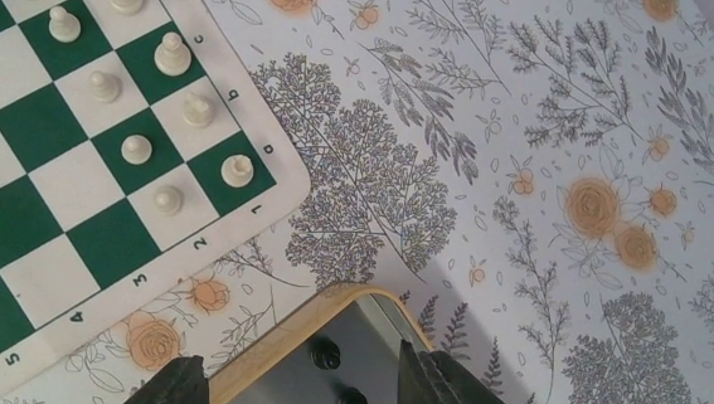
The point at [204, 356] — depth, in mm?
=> It's about 290 mm away.
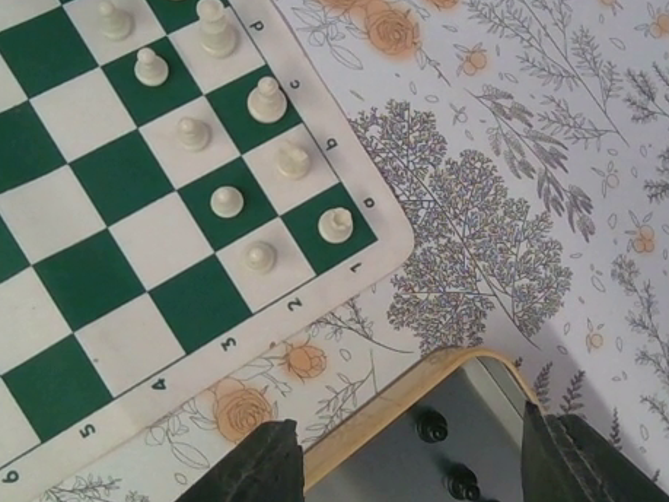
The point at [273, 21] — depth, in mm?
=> It's about 341 mm away.
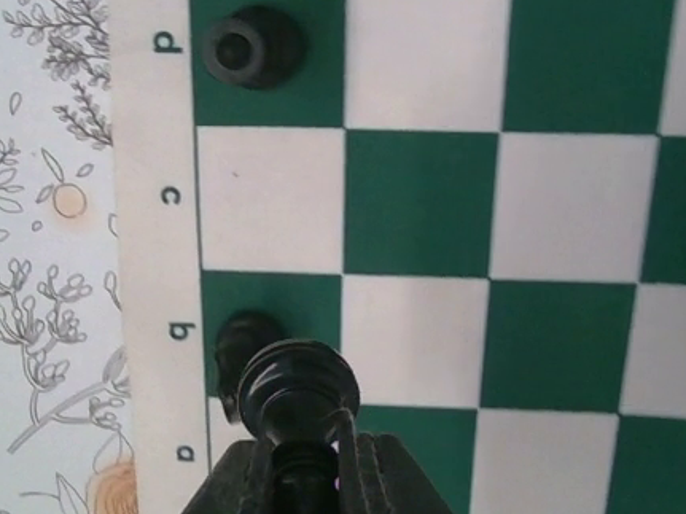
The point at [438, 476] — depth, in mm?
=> It's about 194 mm away.
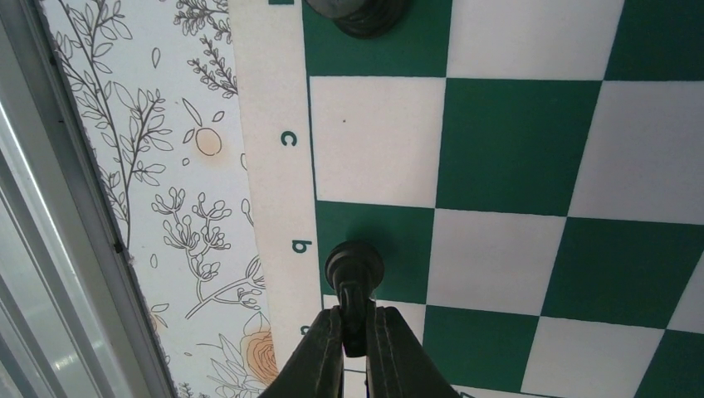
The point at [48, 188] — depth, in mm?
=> It's about 131 mm away.
